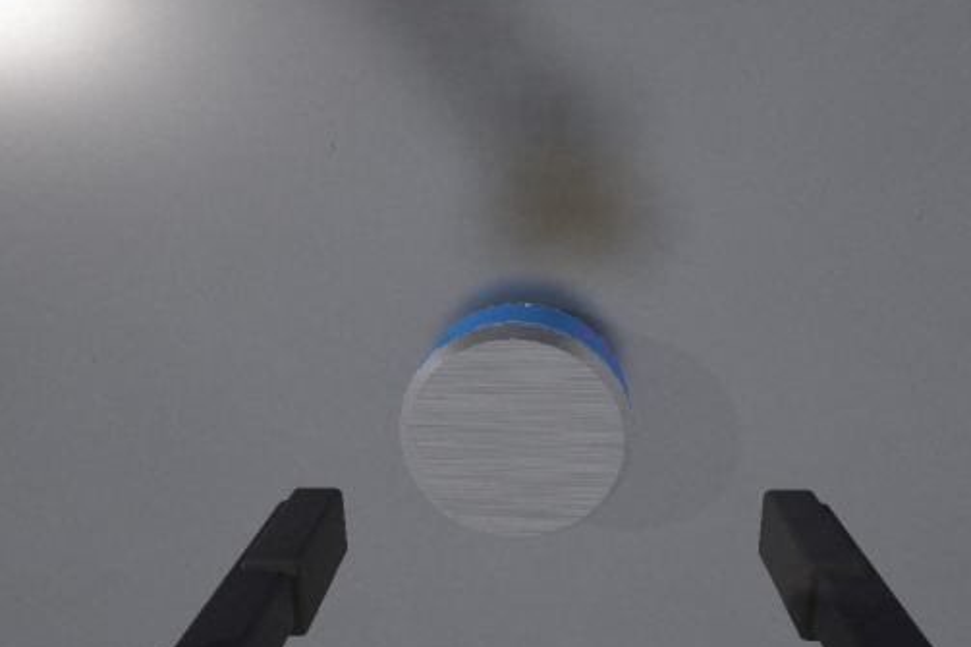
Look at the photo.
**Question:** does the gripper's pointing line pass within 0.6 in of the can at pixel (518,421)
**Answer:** no

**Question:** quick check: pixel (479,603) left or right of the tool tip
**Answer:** left

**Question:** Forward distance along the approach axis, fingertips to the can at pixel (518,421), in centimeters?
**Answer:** about 11 cm

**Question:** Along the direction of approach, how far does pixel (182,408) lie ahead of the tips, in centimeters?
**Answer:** about 15 cm

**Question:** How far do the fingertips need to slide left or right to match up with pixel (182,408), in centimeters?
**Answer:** 16 cm to the left

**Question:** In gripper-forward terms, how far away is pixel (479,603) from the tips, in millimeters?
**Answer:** about 143 mm

